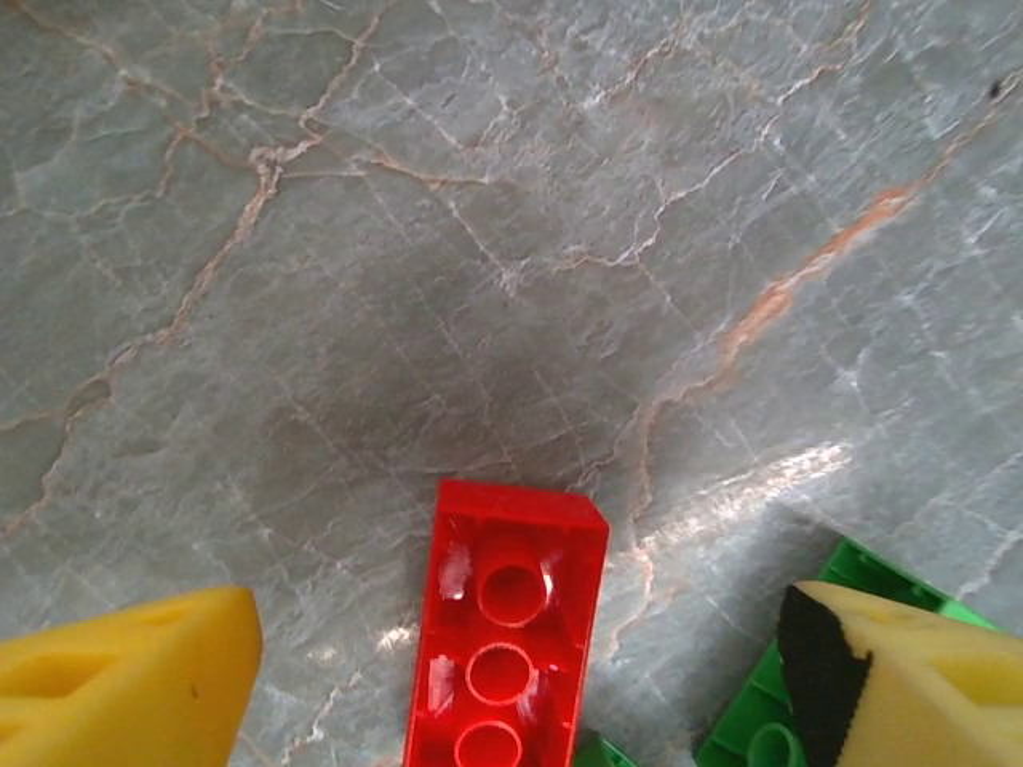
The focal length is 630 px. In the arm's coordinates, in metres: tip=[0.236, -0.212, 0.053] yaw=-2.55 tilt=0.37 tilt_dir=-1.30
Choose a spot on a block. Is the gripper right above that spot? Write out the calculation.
Block: at (517, 552)
Going straight down, the gripper lands at: (497, 560)
Error right in the picture ≈ 0.005 m
Error up in the picture ≈ 0.002 m
Picture right, in the arm's axes = (cos(yaw), sin(yaw)) = (cos(-2.55), sin(-2.55)) = (-0.830, -0.558)
Picture up, in the arm's axes = (-sin(yaw), cos(yaw)) = (0.558, -0.830)
Move = error right × picture right + error up × picture up = 0.005 × (-0.830, -0.558) + 0.002 × (0.558, -0.830) = (-0.003, -0.004) m
New position = tip + move = (0.236, -0.212) + (-0.003, -0.004) = (0.233, -0.216) m
Length of the move = √((-0.003)² + (-0.004)²) = 0.005 m
Lined up (within 0.02 m)? 0.005 < 0.02, so yes
